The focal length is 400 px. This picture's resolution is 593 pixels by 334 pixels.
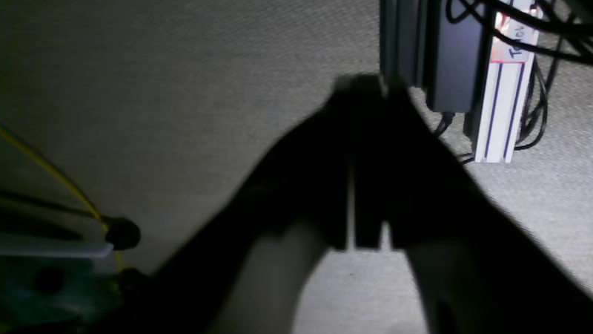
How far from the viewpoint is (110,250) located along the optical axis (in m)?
1.090

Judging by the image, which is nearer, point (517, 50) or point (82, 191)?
point (517, 50)

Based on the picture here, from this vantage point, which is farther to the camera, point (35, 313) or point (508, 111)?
point (35, 313)

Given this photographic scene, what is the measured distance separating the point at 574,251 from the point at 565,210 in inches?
5.26

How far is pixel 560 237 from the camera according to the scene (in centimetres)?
77.6

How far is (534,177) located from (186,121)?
68.0 centimetres

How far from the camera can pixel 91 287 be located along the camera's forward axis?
137.9 cm

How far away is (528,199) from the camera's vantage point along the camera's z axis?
0.735 m

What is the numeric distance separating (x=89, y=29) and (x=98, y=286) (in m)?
0.894

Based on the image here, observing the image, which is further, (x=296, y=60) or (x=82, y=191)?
(x=82, y=191)

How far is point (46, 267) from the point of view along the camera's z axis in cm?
135.2

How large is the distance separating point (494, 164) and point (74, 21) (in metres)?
0.782

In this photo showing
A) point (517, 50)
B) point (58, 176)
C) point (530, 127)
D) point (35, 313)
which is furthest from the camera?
point (35, 313)

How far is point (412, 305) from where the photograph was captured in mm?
1025

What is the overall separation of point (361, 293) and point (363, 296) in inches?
0.57

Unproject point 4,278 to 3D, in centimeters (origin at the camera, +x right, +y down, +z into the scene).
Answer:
(-89.5, 34.3, 145.7)

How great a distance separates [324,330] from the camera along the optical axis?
1.192 meters

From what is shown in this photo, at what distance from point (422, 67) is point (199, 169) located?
0.536 metres

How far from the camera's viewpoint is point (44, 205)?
1144 millimetres

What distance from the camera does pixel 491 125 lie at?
596mm

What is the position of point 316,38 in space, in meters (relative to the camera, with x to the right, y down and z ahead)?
(0.033, -0.205, 0.638)

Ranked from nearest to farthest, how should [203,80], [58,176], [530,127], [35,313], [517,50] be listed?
[517,50]
[530,127]
[203,80]
[58,176]
[35,313]

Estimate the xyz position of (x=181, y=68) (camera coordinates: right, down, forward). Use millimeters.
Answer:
(-198, -175, 749)
